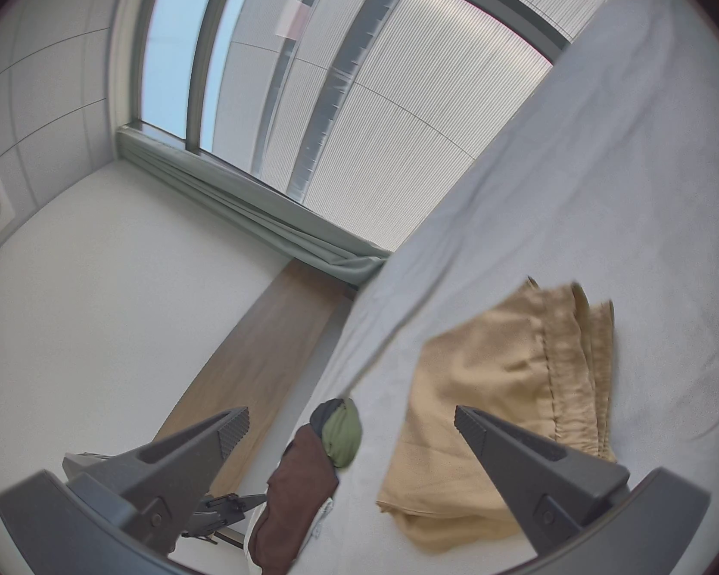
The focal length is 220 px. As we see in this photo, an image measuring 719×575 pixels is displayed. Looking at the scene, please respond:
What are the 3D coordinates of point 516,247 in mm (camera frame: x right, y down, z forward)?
(239, -63, 297)

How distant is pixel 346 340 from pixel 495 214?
2.466 ft

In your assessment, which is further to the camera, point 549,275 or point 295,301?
point 295,301

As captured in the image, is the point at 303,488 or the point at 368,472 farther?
the point at 303,488

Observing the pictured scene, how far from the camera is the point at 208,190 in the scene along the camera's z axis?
47.00 inches

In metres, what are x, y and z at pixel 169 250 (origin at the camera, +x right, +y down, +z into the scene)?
(-1.142, -0.233, 1.070)

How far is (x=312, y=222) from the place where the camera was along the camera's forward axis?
1.21 m

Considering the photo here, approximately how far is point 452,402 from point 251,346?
1000mm

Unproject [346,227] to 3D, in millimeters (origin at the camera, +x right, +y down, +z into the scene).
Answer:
(-75, -348, 1266)

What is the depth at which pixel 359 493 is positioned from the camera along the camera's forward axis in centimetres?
27.2

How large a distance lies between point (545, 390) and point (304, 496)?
1.568 ft

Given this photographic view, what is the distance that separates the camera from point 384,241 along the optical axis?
1250 millimetres

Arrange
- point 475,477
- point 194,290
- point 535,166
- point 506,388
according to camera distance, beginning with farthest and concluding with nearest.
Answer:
point 194,290 → point 535,166 → point 506,388 → point 475,477

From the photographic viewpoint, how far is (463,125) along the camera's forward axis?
2.569ft

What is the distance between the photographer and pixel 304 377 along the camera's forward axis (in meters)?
1.01

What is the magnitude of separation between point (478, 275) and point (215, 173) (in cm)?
150.2

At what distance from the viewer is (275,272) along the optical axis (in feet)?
4.33

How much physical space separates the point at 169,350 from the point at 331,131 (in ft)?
4.28

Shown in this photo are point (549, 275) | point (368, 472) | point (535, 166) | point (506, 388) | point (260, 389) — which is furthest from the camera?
point (260, 389)

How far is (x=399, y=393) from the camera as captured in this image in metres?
0.37

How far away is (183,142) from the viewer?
1.19 m

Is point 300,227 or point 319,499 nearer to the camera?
point 319,499

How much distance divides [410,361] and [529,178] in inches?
16.57
